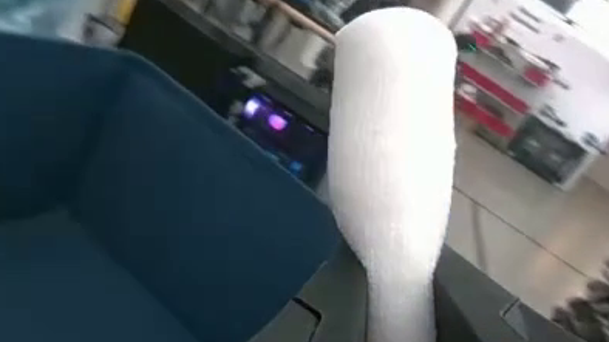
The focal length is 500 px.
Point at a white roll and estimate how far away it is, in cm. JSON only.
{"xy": [391, 133], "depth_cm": 9.5}
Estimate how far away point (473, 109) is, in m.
4.827
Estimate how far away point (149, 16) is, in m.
2.338
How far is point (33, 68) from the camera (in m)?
0.300
